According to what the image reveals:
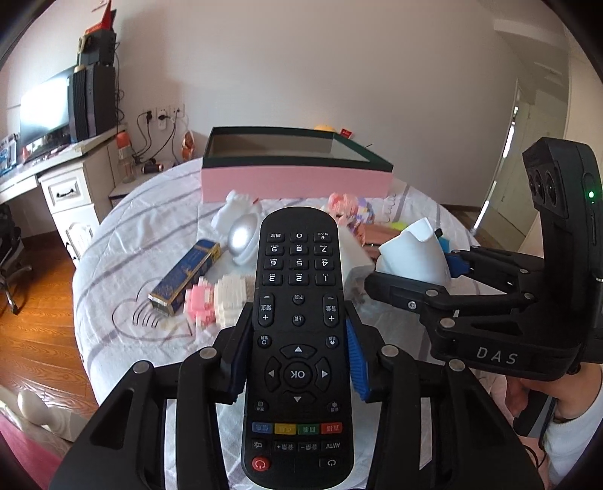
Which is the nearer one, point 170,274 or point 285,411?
point 285,411

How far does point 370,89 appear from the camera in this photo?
127.1 centimetres

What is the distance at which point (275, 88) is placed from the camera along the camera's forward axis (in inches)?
44.55

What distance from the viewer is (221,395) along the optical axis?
65mm

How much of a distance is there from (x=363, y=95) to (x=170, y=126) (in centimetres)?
125.2

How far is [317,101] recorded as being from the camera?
1.250 metres

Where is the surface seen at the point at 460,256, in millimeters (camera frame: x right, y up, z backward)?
(141, -7, -164)

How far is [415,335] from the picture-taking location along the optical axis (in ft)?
0.518

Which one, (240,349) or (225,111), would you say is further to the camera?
(225,111)

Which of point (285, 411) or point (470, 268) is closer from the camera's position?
point (285, 411)

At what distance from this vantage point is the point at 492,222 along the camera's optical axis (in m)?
2.295

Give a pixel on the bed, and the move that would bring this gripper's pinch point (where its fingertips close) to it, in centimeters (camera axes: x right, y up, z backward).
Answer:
[113, 264], offset (-17.7, 1.9, -4.4)

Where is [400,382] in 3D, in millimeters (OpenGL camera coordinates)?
(34, -44, -62)

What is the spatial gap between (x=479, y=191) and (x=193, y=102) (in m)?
3.340

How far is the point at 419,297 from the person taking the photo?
0.409ft

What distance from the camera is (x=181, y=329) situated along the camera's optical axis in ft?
0.464

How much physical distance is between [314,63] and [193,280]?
58.07 inches

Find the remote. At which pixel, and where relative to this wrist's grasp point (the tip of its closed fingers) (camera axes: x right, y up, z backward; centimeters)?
(298, 339), offset (0.1, -0.6, 3.1)

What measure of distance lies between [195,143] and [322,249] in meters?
1.368
